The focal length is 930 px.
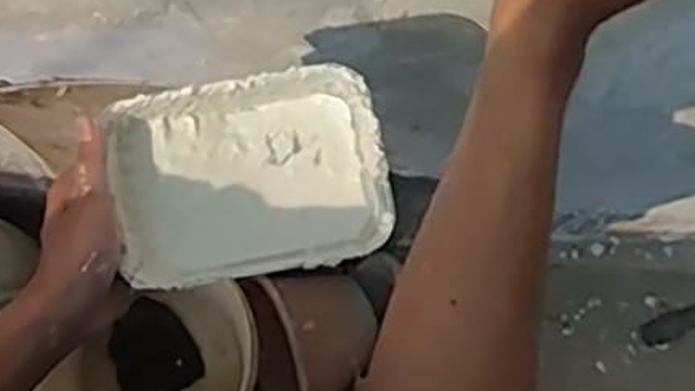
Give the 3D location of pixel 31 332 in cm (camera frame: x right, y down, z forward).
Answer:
(-18.3, 7.9, 52.5)

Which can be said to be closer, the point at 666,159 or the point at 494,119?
the point at 494,119

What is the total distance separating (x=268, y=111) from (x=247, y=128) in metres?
0.018

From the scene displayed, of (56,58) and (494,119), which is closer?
(494,119)

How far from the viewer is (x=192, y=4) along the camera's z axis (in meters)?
0.792

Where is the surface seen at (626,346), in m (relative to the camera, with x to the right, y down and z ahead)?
(0.493, 0.269, 1.724)

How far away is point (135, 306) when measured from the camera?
1610 millimetres

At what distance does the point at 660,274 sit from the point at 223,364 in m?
0.784

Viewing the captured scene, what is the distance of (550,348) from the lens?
1734 mm

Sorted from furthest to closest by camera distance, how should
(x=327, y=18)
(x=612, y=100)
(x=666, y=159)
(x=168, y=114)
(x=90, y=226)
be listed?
(x=666, y=159)
(x=612, y=100)
(x=327, y=18)
(x=168, y=114)
(x=90, y=226)

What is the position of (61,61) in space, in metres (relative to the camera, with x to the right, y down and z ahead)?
(-0.288, -0.135, 0.914)

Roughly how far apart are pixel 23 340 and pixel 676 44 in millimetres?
642

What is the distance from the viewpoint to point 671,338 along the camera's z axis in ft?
5.687

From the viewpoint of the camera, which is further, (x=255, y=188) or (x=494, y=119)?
(x=255, y=188)

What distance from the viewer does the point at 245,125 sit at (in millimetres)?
610

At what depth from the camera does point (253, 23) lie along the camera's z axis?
0.818 metres

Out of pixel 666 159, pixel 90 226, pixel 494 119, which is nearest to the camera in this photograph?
pixel 494 119

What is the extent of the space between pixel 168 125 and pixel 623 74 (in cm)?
52.6

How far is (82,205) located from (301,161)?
14.9cm

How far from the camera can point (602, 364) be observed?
1.719 m

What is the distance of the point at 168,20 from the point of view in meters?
0.824

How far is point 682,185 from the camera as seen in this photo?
4.272ft

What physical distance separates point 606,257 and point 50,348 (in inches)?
50.00
